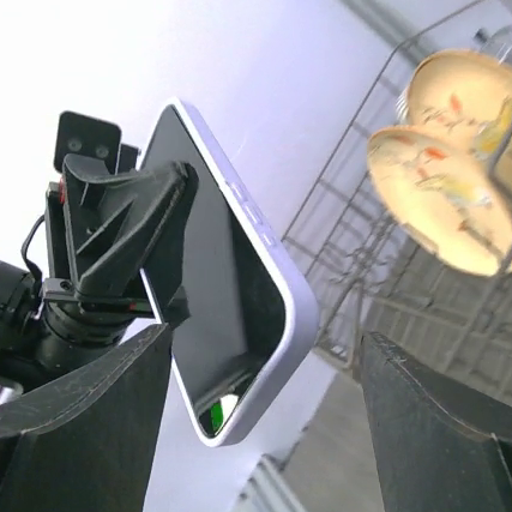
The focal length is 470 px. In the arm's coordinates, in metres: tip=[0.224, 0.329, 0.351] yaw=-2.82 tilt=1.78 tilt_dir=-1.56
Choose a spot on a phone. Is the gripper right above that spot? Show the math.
Phone: at (245, 317)
Going straight down, the gripper lands at: (264, 343)
Offset right in the image ≈ 0.000 m
Offset up in the image ≈ 0.009 m
Image right, in the arm's axes = (cos(yaw), sin(yaw)) = (cos(-2.82), sin(-2.82)) = (-0.949, -0.316)
Image up, in the arm's axes = (-sin(yaw), cos(yaw)) = (0.316, -0.949)
Move = offset right · image right + offset up · image up = 0.000 · (-0.949, -0.316) + 0.009 · (0.316, -0.949) = (0.003, -0.009) m
Target = tip + move = (0.224, 0.329) + (0.003, -0.009) = (0.227, 0.320) m
Distance to move = √(0.003² + (-0.009)²) = 0.009 m
Lined up (within 0.02 m)? 0.009 < 0.02, so yes
